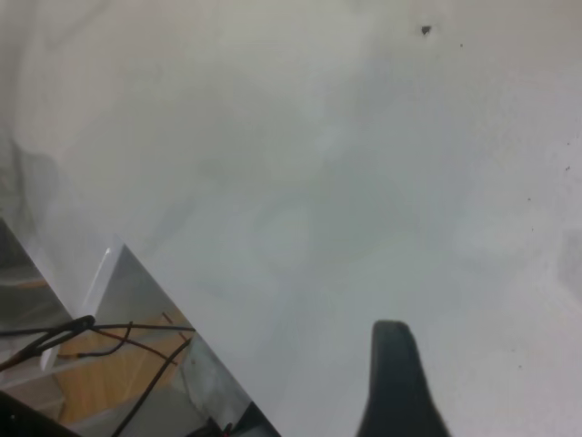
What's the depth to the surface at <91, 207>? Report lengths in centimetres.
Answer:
45.1 cm
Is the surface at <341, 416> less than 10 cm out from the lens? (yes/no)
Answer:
no
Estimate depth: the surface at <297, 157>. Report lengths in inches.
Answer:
12.3 in
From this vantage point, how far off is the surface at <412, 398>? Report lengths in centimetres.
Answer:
9.3 cm
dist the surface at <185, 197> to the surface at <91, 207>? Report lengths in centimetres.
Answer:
11.7 cm
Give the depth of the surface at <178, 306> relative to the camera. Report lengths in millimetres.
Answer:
391 mm
